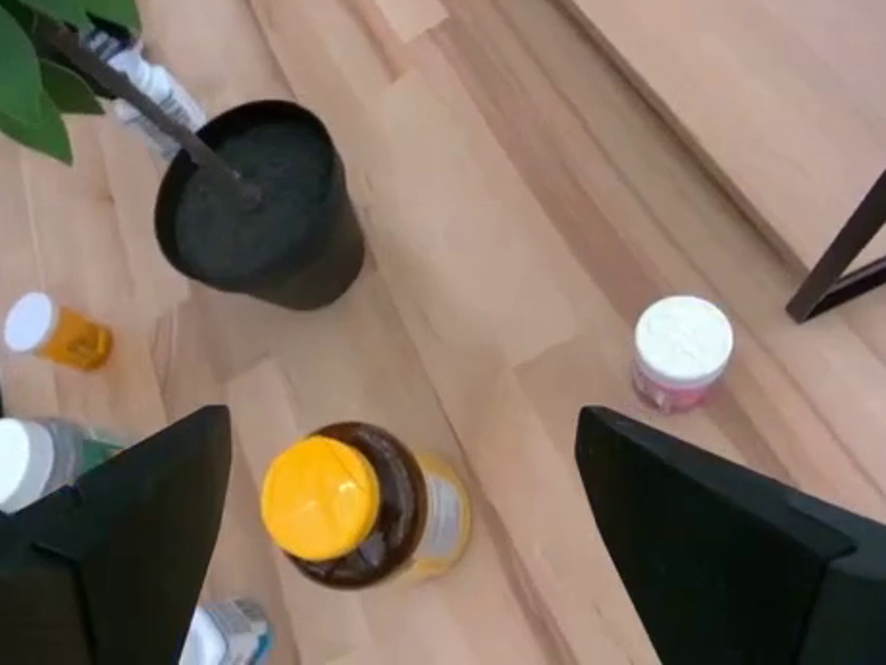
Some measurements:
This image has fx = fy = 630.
In the image, does the black plant pot at (276, 249) appear up or down from the yellow cap at (320, 484)?
Answer:
Up
As seen in the frame, on which horizontal side of the fingertips is the yellow cap at (320, 484)?
Answer:
Left
If the black plant pot at (276, 249) stays put, must the gripper move to the right to align with it? Yes or no?
Answer:
No
Is a 70 millimeters forward movement of the gripper going to undershoot the yellow cap at (320, 484) with the fingertips? Yes or no?
Answer:
Yes
